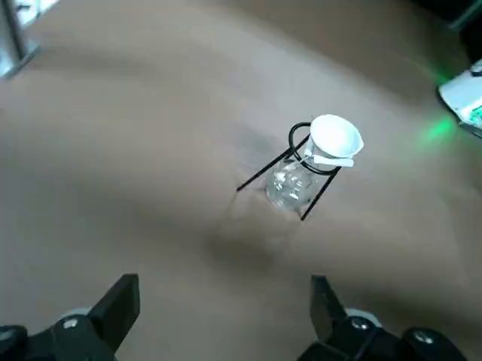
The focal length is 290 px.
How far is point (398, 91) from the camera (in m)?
0.82
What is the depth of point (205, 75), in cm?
55.1
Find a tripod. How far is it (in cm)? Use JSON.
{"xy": [320, 193], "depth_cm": 41.9}
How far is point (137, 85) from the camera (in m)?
0.48
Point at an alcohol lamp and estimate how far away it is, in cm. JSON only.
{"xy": [291, 186], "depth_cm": 45.7}
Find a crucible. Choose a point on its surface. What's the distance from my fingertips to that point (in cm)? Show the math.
Where the fingertips would meet: at (226, 279), depth ≈ 15.6 cm
Crucible: at (337, 135), depth ≈ 35.8 cm
Forward = object depth - fingertip depth = 35.8 - 15.6 = 20.2 cm
Right of the fingertips ≈ 12.5 cm
Down from the fingertips ≈ -11.1 cm
Straight-line distance = √(forward² + right² + down²) = √(20.2² + 12.5² + (-11.1)²) = 26.2 cm
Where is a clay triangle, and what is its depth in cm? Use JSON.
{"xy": [332, 161], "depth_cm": 36.1}
